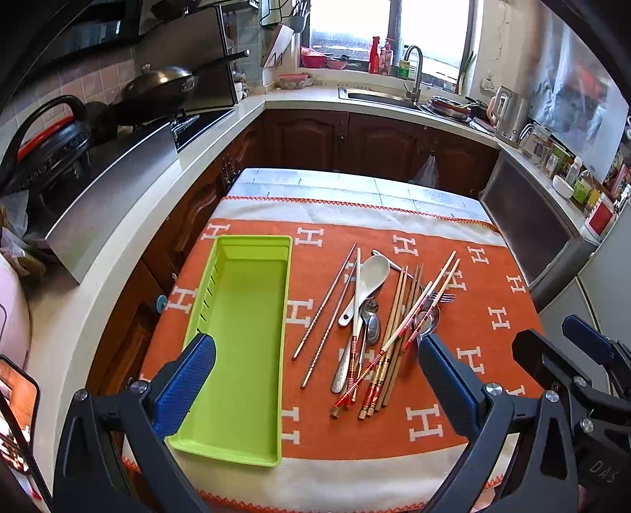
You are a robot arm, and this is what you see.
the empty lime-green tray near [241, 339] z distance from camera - 30 cm
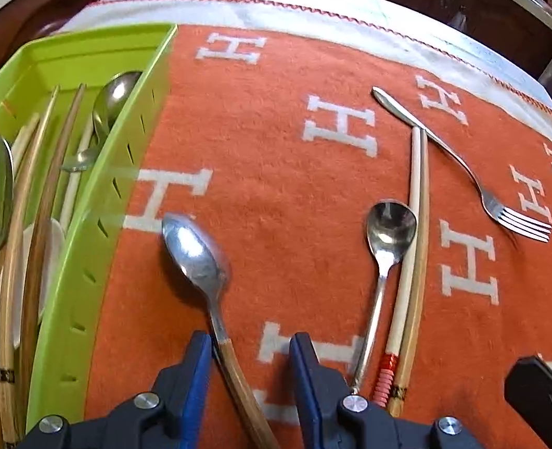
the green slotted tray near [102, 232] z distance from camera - 12 cm
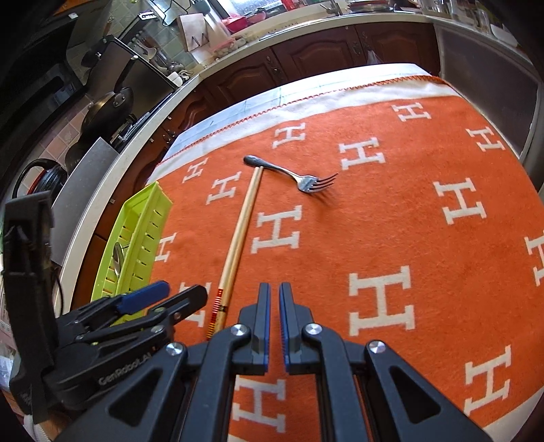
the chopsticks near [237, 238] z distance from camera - 20 cm
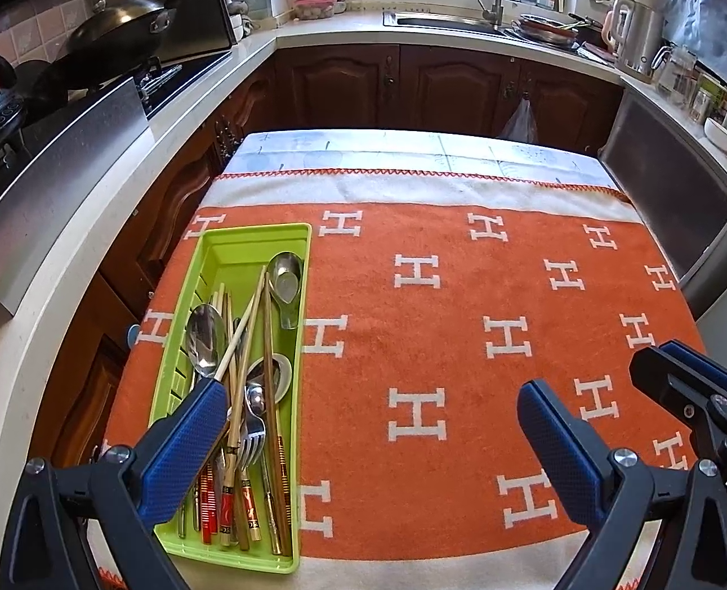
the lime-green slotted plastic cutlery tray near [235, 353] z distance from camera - 28 cm
